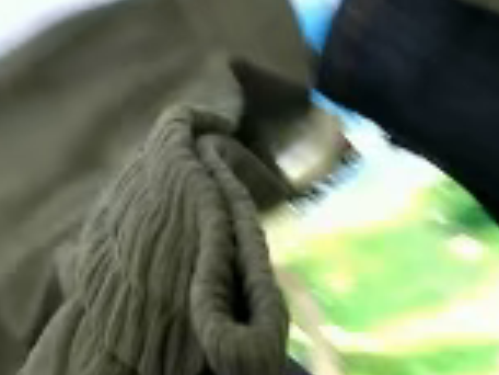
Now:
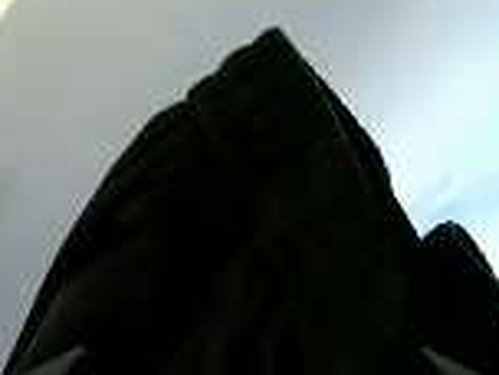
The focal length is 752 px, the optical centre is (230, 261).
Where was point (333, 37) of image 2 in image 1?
out of view
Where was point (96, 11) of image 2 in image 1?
out of view
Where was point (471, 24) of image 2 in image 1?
out of view
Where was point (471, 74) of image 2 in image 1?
out of view
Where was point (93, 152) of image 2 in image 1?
out of view
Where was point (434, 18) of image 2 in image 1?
out of view
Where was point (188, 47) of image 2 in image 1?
out of view
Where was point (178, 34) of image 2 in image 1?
out of view
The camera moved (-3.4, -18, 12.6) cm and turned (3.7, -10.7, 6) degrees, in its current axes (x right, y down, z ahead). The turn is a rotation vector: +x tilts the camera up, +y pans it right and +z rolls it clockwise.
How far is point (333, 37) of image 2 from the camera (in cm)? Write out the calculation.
Match in image 1: out of view, so can't triangulate
Depth ≈ 36.1 cm
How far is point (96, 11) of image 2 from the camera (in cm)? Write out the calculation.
Match in image 1: out of view, so can't triangulate
Depth ≈ 46.2 cm
